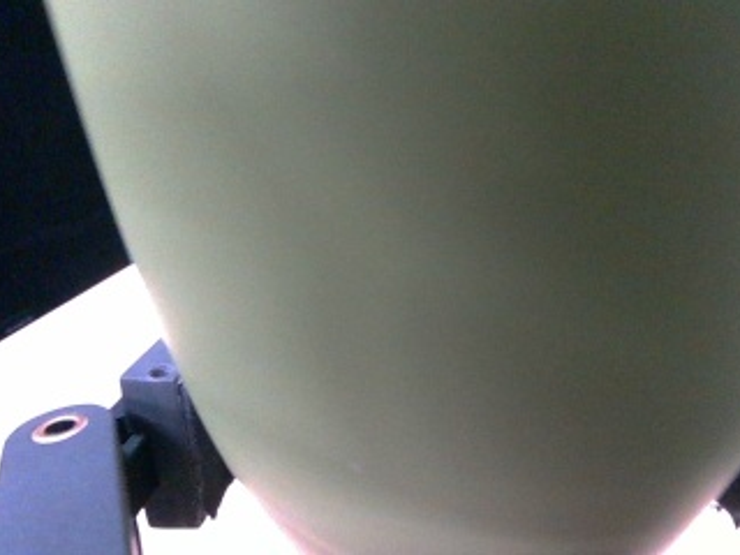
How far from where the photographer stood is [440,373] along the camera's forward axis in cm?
4.7

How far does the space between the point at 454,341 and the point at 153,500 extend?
6.3cm

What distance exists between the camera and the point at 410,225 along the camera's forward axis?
41 millimetres

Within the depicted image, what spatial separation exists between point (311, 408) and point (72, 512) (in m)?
0.03

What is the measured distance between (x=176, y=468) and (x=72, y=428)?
16 millimetres

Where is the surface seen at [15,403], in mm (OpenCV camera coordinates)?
(-261, 93, 391)

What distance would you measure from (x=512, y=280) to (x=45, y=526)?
2.19 inches

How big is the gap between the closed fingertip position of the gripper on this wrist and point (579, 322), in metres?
0.07

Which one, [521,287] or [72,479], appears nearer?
[521,287]

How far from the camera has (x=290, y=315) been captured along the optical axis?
0.05 metres

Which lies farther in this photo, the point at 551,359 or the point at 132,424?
the point at 132,424

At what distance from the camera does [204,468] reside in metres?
0.08

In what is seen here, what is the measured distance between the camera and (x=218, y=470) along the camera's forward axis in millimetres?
83

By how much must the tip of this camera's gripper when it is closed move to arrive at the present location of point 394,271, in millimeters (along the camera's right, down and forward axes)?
(-16, -7, -68)

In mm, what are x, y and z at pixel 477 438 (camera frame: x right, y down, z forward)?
(11, 16, 51)

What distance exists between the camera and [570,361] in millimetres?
45

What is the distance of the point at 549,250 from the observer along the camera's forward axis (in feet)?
0.13

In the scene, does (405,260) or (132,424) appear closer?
(405,260)

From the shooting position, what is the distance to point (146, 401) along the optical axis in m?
0.08

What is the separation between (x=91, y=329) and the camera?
0.46 m

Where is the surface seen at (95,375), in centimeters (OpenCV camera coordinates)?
(-21.3, 7.7, 40.9)

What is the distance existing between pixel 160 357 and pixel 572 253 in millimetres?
65

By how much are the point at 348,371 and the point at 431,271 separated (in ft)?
0.05
